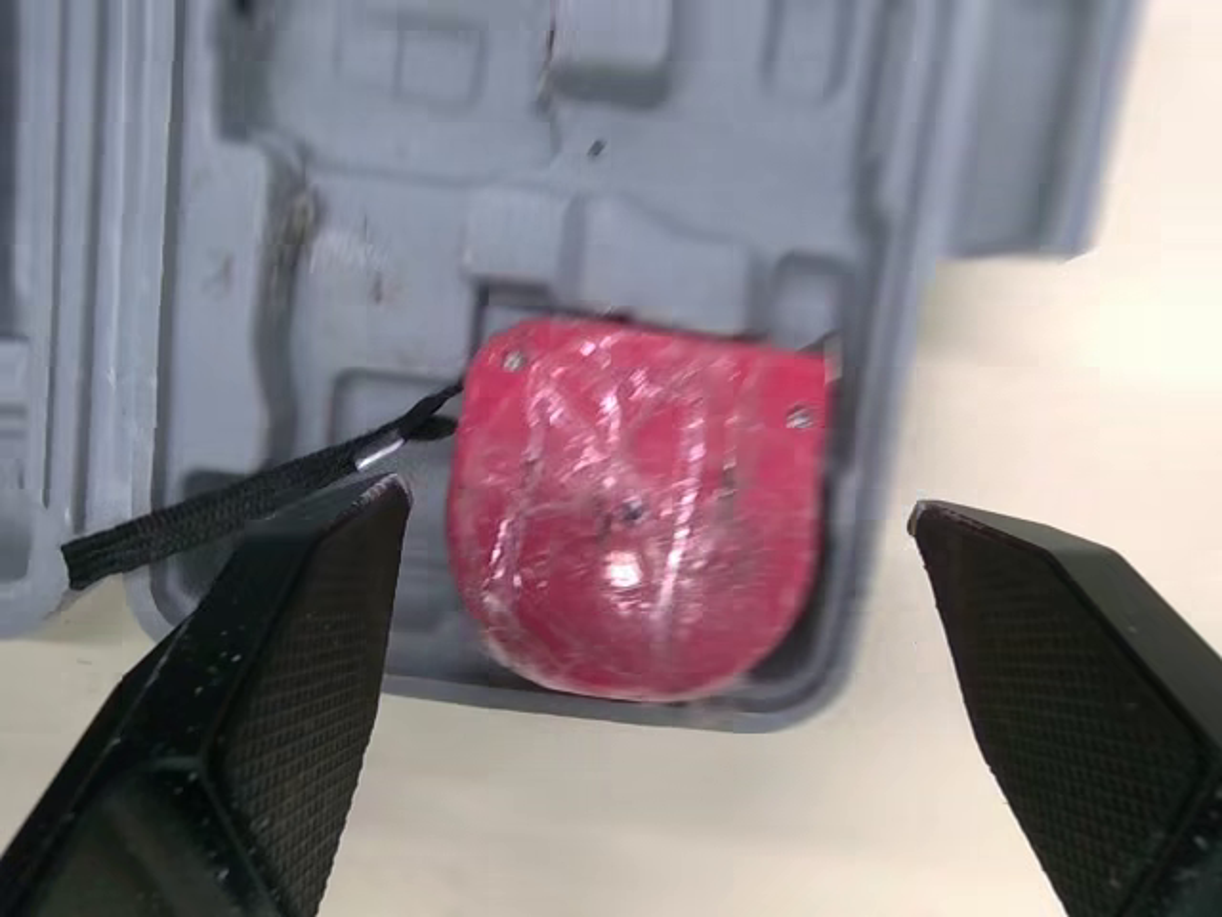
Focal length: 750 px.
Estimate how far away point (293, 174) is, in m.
0.121
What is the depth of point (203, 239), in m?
0.117
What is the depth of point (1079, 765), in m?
0.068
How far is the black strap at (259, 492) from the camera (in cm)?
11.6
